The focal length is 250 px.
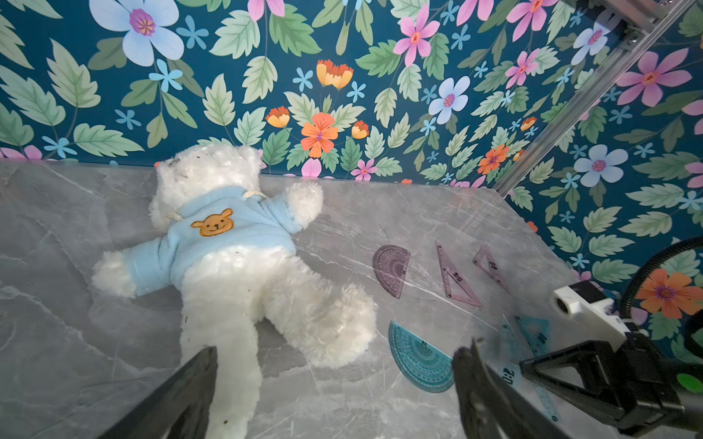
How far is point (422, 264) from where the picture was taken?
0.429 meters

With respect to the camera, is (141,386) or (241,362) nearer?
(241,362)

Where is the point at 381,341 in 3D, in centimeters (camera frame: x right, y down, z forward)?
(5.3, 14.5, 31.4)

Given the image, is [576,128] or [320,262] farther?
[576,128]

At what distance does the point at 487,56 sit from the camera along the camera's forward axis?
0.451 m

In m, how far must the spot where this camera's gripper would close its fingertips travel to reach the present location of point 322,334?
0.115

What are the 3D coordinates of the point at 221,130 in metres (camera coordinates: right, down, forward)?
(-0.193, -0.138, 0.401)

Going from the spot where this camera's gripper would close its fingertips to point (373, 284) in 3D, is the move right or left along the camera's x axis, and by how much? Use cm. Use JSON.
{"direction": "right", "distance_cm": 5.0}

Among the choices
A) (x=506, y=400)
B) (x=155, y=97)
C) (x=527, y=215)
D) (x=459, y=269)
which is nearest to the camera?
(x=506, y=400)

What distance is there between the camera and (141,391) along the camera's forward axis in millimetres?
215

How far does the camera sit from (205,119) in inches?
15.11

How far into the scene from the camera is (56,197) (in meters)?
0.307

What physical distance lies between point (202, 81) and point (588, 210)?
847 mm

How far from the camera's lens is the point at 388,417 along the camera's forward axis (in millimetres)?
262

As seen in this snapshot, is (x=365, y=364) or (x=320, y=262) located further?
(x=320, y=262)

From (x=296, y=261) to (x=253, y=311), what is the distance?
0.059 metres

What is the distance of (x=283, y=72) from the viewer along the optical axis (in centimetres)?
37.1

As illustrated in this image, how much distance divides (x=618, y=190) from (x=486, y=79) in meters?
0.390

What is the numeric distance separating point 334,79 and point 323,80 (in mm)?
17

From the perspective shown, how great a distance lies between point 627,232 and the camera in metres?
0.536

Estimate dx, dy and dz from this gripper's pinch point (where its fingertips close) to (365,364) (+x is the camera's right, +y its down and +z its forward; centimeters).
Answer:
(3.1, 10.9, 19.5)

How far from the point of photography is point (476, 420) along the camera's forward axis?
0.081 meters

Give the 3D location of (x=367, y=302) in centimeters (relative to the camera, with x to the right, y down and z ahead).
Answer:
(2.4, 6.8, 21.8)

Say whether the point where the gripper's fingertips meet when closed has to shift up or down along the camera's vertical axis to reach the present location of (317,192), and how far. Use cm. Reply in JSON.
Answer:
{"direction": "up", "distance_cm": 8.0}

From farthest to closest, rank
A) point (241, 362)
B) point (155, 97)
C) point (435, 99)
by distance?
point (435, 99), point (155, 97), point (241, 362)

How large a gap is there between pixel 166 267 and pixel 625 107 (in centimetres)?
88.1

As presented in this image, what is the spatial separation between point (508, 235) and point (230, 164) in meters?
0.615
